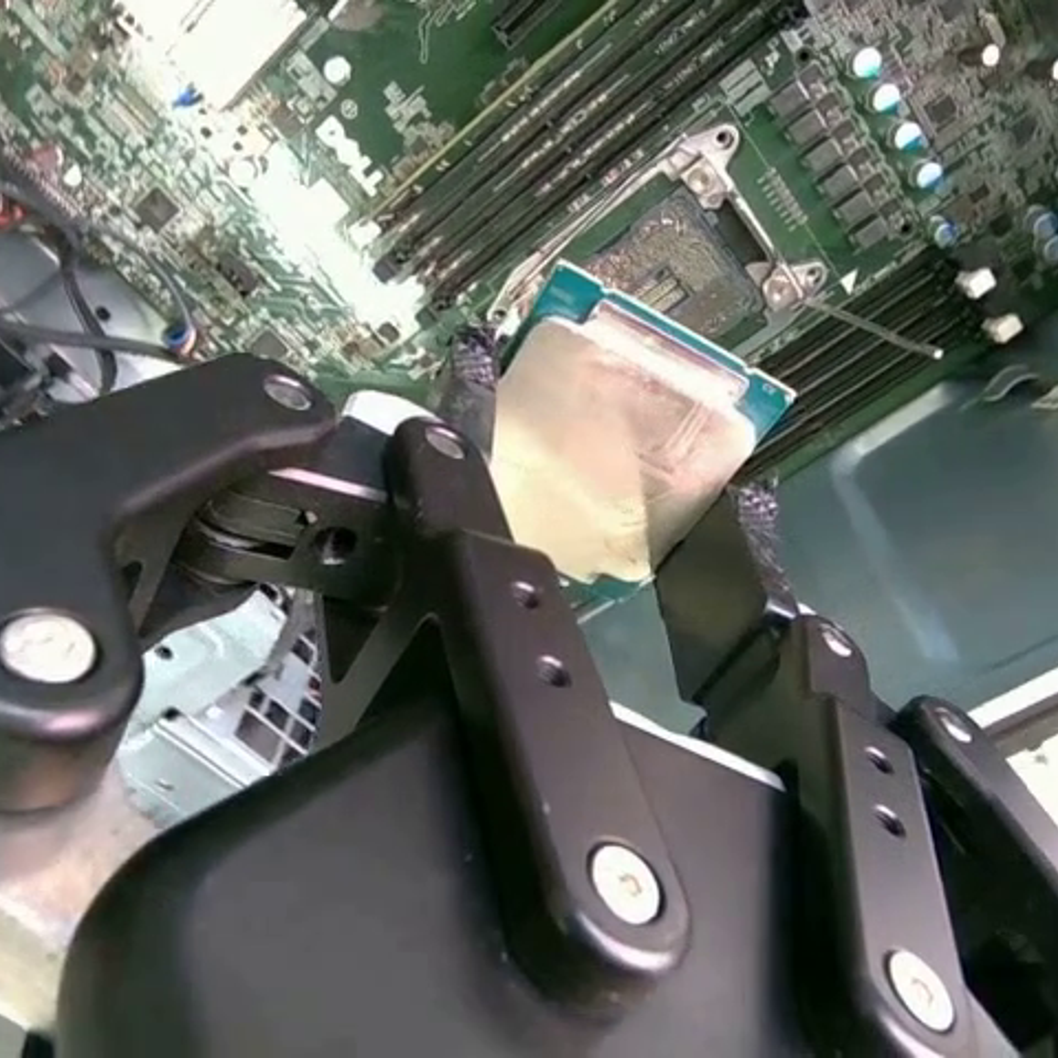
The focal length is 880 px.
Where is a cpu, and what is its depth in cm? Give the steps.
Pixel: (633, 433)
Opposite edges: (502, 378), (711, 501)
Apparent size = √((711 − 502)² + (501 − 378)²) = 243 px
Actual size ≈ 4.1 cm
Distance from the camera = focal length × actual size / apparent size = 880 × 4.1 / 243 = 14.8 cm
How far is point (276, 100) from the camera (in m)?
0.28
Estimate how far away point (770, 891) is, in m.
0.08
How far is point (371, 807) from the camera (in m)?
0.07
